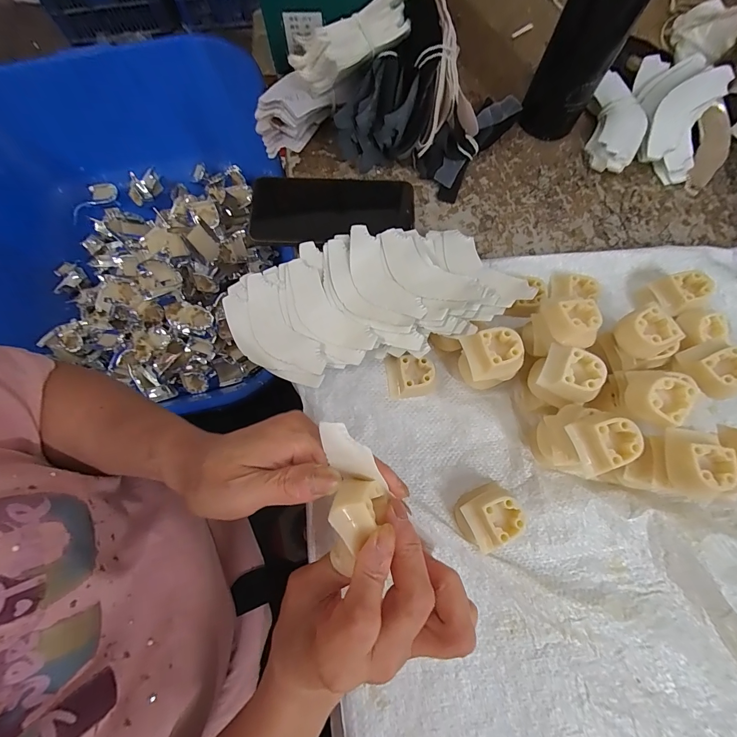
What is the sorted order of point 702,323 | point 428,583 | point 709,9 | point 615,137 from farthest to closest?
point 709,9 > point 615,137 > point 702,323 > point 428,583

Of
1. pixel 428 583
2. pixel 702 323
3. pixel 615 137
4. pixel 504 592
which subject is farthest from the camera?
pixel 615 137

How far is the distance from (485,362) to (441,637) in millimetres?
176

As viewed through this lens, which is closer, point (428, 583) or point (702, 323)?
point (428, 583)

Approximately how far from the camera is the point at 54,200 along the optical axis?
0.651 metres

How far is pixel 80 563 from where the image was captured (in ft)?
0.674

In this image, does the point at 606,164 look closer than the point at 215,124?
Yes

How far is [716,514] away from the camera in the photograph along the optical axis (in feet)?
0.953

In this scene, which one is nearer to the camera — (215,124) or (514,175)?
(514,175)

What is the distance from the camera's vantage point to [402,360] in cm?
31.5

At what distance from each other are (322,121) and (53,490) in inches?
16.40

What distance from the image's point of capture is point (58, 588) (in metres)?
0.191

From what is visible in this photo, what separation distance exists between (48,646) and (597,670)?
1.173 feet

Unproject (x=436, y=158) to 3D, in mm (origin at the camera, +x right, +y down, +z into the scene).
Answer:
(72, -222, 381)

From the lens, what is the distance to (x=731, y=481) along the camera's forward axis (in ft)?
0.761

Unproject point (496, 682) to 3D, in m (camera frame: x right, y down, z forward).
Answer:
(0.095, 0.234, 0.263)

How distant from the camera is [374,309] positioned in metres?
0.319

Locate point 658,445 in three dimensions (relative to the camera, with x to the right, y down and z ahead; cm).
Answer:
(21.3, 5.6, 26.1)

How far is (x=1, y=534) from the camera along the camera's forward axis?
7.00 inches

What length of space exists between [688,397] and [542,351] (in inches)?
3.93

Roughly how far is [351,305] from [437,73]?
0.795ft

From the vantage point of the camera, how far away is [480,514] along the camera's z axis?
10.70 inches

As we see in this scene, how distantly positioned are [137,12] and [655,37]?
5.667 feet
